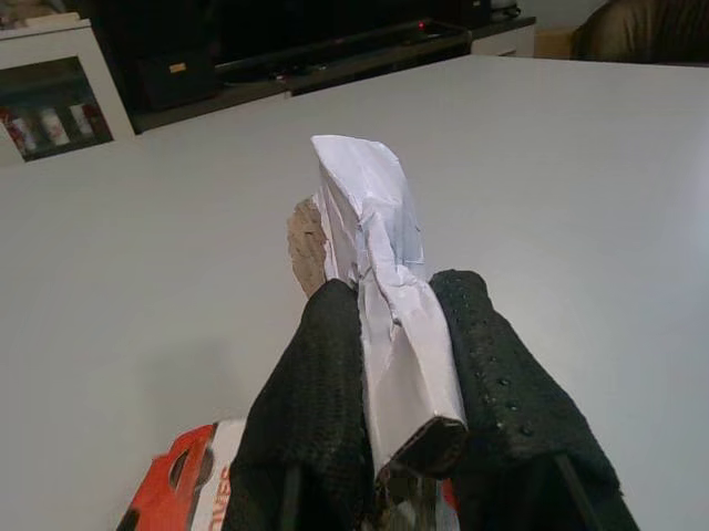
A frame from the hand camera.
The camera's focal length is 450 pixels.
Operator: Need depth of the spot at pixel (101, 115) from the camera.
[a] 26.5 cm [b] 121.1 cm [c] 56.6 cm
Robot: b
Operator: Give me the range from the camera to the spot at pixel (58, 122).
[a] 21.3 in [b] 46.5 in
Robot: b
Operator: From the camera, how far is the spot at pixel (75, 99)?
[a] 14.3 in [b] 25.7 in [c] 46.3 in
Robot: c
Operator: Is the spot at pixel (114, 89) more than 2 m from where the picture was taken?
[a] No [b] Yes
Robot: a
